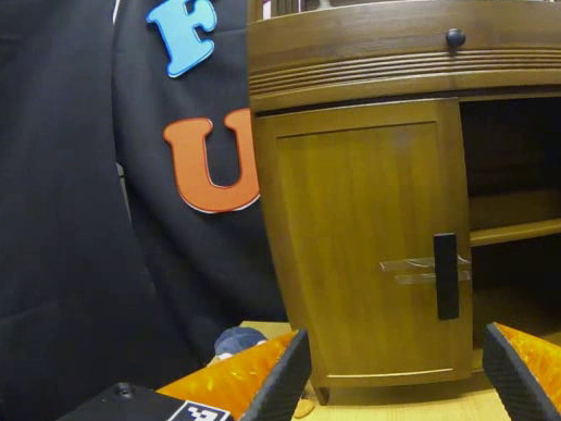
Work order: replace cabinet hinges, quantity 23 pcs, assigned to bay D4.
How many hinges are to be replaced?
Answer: The work order lists 23 pcs.
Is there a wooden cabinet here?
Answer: Yes, a brown wooden cabinet stands on the right.
So how far away from us is the surface at [491, 71] in this picture?
Answer: 34.6 centimetres
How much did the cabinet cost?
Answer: Can't tell from the photo.
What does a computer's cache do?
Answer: It keeps frequently used data close at hand so it can be reached faster.
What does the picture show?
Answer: A gripper with orange-lined fingers faces a brown wooden cabinet, with a blue F and an orange U on a black cloth backdrop beside it.
